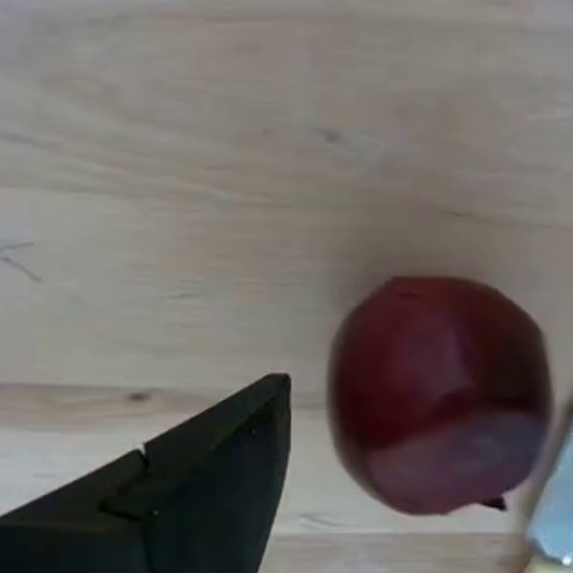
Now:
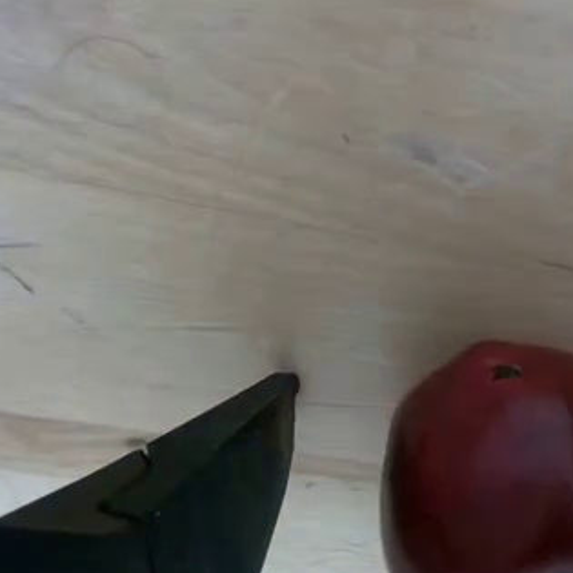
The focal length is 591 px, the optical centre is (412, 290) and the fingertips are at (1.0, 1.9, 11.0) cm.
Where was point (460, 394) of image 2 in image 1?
[378, 320]
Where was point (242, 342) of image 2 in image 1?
[212, 304]
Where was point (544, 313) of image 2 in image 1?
[448, 251]
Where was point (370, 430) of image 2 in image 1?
[315, 358]
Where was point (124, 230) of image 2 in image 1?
[104, 223]
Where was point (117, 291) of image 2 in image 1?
[107, 274]
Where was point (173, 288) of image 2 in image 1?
[151, 265]
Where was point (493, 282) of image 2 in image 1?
[402, 231]
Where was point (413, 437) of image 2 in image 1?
[348, 359]
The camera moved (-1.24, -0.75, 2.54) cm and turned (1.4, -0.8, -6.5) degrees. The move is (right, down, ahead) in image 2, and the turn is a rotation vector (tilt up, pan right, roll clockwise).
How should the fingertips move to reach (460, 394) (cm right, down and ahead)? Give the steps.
Match in image 1: (378, 320)
Lens distortion: small
Corrected for the turn = (378, 320) rotated by (-1.4, 0.8, 6.5) degrees = (382, 331)
Disparity in x = 382 - 460 = -78 px
Pixels from centre = 382 - 412 = -30 px
Depth = (focal length × move right - pixels from centre × move ahead) / disparity = (591 × (-1.24) - (-30) × 2.54) / (-78) = (-732.84 - (-76.2)) / (-78) = -656.64 / (-78) = 8.4 cm
Right of the camera = (x - centre x) × depth / focal length = (460 - 412) × 8.4 / 591 = 0.7 cm
Down from the camera = (y - centre y) × depth / focal length = (394 - 290) × 8.4 / 591 = 1.5 cm
Offset = (right, down, depth) - fingertips = (0.7, 1.5, 8.4) - (1.0, 1.9, 11.0) = (-0.3, -0.4, -2.6) cm
Between the fingers? maybe
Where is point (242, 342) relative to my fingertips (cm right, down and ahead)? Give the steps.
Match in image 1: (212, 304)
Lens distortion: small
Corrected for the turn = (212, 304) rotated by (-1.4, 0.8, 6.5) degrees = (220, 296)
Disparity in y = 296 - 342 = -46 px
Pixels from centre = 296 - 290 = 6 px
Depth = (focal length × move down - pixels from centre × move ahead) / disparity = (591 × (-0.75) - 6 × 2.54) / (-46) = (-443.25 - 15.24) / (-46) = -458.49 / (-46) = 10.0 cm
Right of the camera = (x - centre x) × depth / focal length = (242 - 412) × 10.0 / 591 = -2.9 cm
Down from the camera = (y - centre y) × depth / focal length = (342 - 290) × 10.0 / 591 = 0.9 cm
Offset = (right, down, depth) - fingertips = (-2.9, 0.9, 10.0) - (1.0, 1.9, 11.0) = (-3.9, -1.0, -1.0) cm
Between the fingers? maybe
